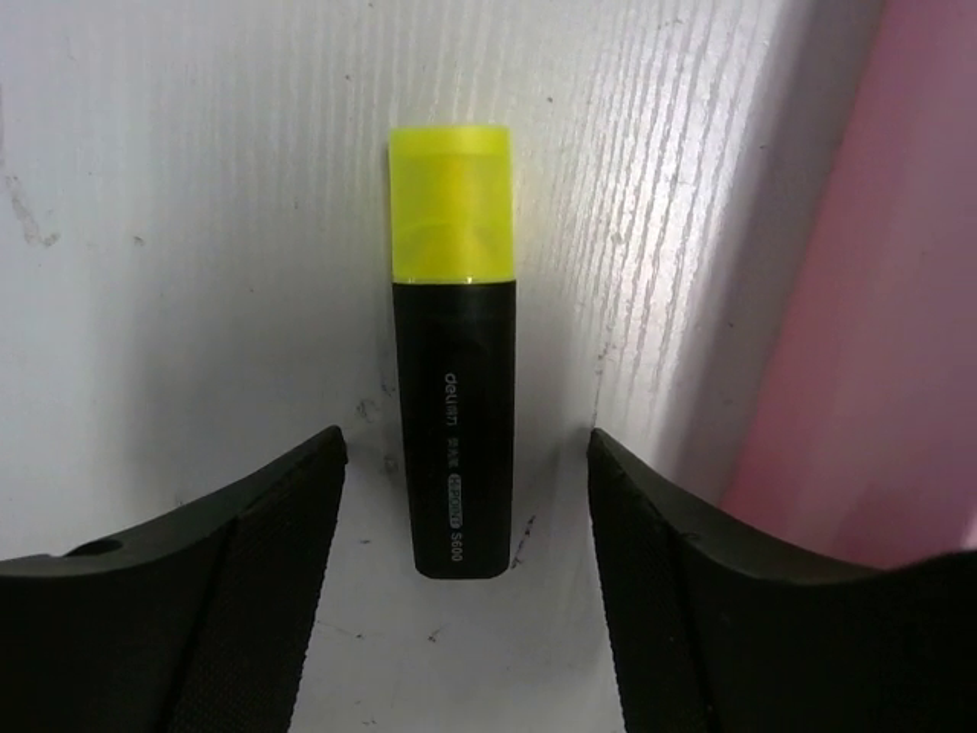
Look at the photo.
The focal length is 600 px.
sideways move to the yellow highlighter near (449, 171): 0.2 centimetres left
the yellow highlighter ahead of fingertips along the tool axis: 2.6 centimetres
